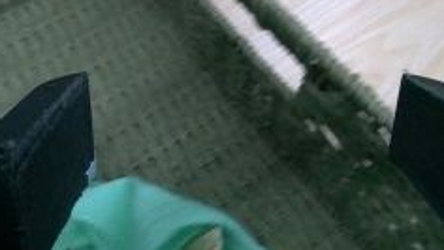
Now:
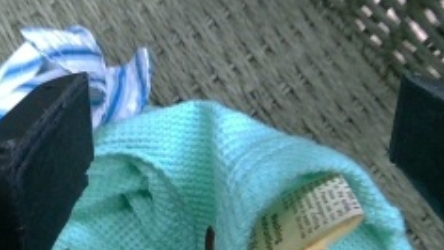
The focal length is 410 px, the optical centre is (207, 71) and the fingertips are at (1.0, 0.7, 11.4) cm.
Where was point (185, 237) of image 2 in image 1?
out of view
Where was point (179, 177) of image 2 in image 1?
[113, 234]
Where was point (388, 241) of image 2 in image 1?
out of view
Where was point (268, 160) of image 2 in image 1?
[164, 219]
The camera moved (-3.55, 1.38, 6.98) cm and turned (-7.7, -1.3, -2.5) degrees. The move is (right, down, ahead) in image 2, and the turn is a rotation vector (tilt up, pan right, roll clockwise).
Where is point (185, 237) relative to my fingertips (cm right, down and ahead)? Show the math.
Match in image 1: out of view, so can't triangulate
Depth ≈ 14.8 cm
Right of the camera = (x - centre x) × depth / focal length = (185 - 207) × 14.8 / 410 = -0.8 cm
Down from the camera = (y - centre y) × depth / focal length = (237 - 71) × 14.8 / 410 = 6.0 cm
From the fingertips = (right, down, depth) - fingertips = (-0.8, 6.0, 14.8) - (1.0, 0.7, 11.4) = (-1.8, 5.3, 3.4) cm
Would the fingertips close on that exact spot? no
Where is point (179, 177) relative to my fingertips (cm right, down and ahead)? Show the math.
Match in image 1: (113, 234)
Lens distortion: small
With the camera's turn undone = (113, 234) rotated by (7.7, 1.3, 2.5) degrees = (121, 169)
Shift in x = 121 - 179 = -58 px
Pixels from centre = 121 - 207 = -86 px
Depth = (focal length × move right - pixels from centre × move ahead) / shift = (410 × (-3.55) - (-86) × 6.98) / (-58) = (-1455.5 - (-600.28)) / (-58) = -855.22 / (-58) = 14.7 cm
Right of the camera = (x - centre x) × depth / focal length = (179 - 207) × 14.7 / 410 = -1.0 cm
Down from the camera = (y - centre y) × depth / focal length = (177 - 71) × 14.7 / 410 = 3.8 cm
From the fingertips = (right, down, depth) - fingertips = (-1.0, 3.8, 14.7) - (1.0, 0.7, 11.4) = (-2.0, 3.1, 3.3) cm
Would the fingertips close on that exact spot? no
